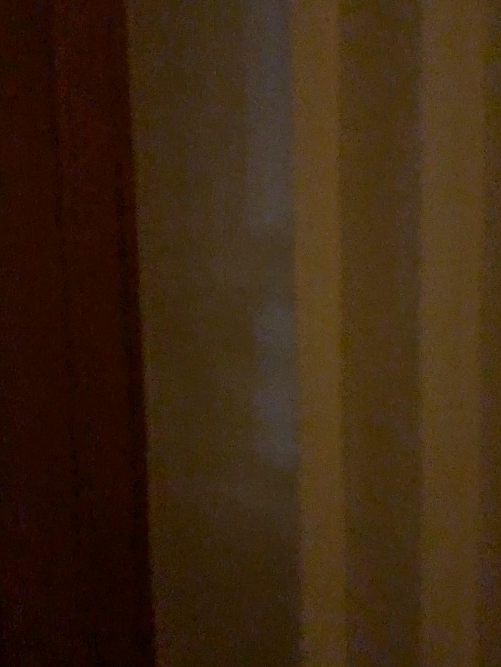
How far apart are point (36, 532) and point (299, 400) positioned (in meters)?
0.50

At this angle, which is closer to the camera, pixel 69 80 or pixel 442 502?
pixel 69 80

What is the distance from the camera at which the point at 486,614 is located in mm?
1322

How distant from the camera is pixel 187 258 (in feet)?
3.37

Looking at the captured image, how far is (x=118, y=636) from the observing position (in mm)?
1140

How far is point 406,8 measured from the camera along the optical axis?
932mm

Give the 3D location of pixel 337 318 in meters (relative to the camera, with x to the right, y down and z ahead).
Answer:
(0.15, -0.03, 1.03)

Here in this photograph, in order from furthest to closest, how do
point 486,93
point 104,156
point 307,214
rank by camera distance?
point 486,93 > point 104,156 > point 307,214

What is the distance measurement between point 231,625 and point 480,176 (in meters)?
0.95

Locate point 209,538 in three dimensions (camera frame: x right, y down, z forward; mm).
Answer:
(-74, 369, 1062)

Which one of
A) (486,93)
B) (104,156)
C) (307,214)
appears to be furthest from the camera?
(486,93)

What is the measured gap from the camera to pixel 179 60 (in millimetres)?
985

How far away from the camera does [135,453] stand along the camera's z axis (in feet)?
3.72

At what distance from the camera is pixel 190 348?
41.3 inches

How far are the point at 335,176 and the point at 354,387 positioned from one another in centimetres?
37

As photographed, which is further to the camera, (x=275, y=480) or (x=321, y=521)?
(x=321, y=521)

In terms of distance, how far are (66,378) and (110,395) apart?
10cm

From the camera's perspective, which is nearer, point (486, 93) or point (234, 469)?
point (234, 469)

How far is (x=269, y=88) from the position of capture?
2.93 ft

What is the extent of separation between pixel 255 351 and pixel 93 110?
0.52 metres

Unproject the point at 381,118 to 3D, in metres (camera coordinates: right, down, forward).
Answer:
(0.22, -0.35, 0.95)

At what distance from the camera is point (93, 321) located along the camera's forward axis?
3.47 feet

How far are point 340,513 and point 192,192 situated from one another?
0.64 metres
